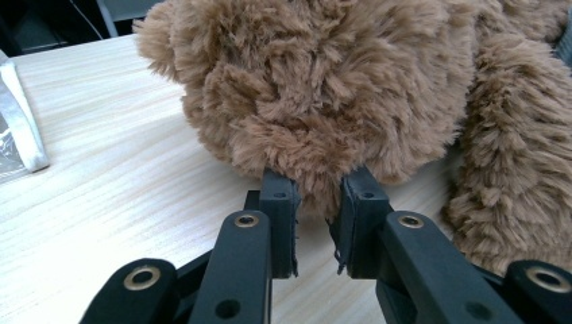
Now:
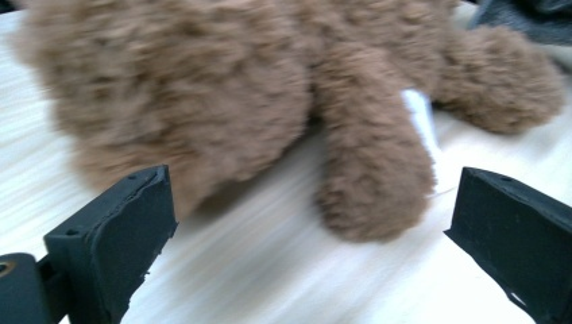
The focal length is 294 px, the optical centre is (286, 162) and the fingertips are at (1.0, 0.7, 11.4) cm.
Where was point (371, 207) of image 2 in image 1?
[546, 228]
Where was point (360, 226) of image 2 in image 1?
[517, 255]
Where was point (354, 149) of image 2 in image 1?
[525, 151]
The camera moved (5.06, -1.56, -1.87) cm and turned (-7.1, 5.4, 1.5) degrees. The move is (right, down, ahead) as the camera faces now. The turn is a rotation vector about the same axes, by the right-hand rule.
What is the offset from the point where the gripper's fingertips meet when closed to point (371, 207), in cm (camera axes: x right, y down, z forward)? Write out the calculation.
Same point in image 1: (546, 228)
Lens distortion: small
Without the rotation = (546, 228) rotated by (7.1, -5.4, -1.5) degrees = (497, 181)
Parallax in x = 497 − 371 = 126 px
Pixels from centre = 497 − 286 = 211 px
Depth = (focal length × move right − pixels from centre × move ahead) ÷ parallax = (294 × 5.06 − 211 × (-1.87)) ÷ 126 = (1487.64 − (-394.57)) ÷ 126 = 1882.21 ÷ 126 = 14.9 cm
Right of the camera = (x − centre x) × depth ÷ focal length = (371 − 286) × 14.9 ÷ 294 = 4.3 cm
Down from the camera = (y − centre y) × depth ÷ focal length = (207 − 162) × 14.9 ÷ 294 = 2.3 cm
From the fingertips = (right, down, depth) − fingertips = (4.3, 2.3, 14.9) − (1.0, 0.7, 11.4) = (3.3, 1.6, 3.5) cm
Is that point where the fingertips would close? no
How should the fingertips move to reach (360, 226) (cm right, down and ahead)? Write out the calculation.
Same point in image 1: (517, 255)
Lens distortion: small
Without the rotation = (517, 255) rotated by (7.1, -5.4, -1.5) degrees = (471, 207)
Parallax in x = 471 − 360 = 111 px
Pixels from centre = 471 − 286 = 185 px
Depth = (focal length × move right − pixels from centre × move ahead) ÷ parallax = (294 × 5.06 − 185 × (-1.87)) ÷ 111 = (1487.64 − (-345.95)) ÷ 111 = 1833.59 ÷ 111 = 16.5 cm
Right of the camera = (x − centre x) × depth ÷ focal length = (360 − 286) × 16.5 ÷ 294 = 4.2 cm
Down from the camera = (y − centre y) × depth ÷ focal length = (226 − 162) × 16.5 ÷ 294 = 3.6 cm
From the fingertips = (right, down, depth) − fingertips = (4.2, 3.6, 16.5) − (1.0, 0.7, 11.4) = (3.2, 2.9, 5.1) cm
Is that point where the fingertips would close? no
